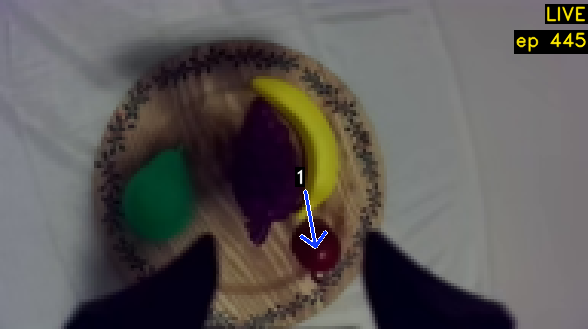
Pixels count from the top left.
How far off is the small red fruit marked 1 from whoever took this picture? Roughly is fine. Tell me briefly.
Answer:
13 in.
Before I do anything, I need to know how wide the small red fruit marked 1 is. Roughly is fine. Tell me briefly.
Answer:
Something like 2 in.
